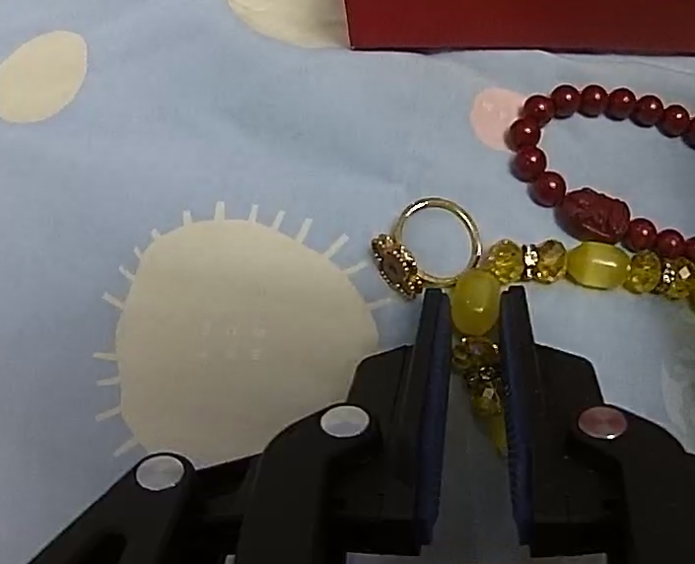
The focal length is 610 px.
<question>Checking: how far is the spot at pixel (686, 366) from my camera right now?</question>
<answer>12.0 cm</answer>
<question>Is the light blue spotted cloth located at (29, 100) at less than 40 cm from the camera? Write 1 for yes and 0 for no.</question>
<answer>1</answer>
<question>How much distance lies between the spot at pixel (323, 316) and the light blue spotted cloth located at (29, 100), point to point?</question>
<answer>11.0 cm</answer>
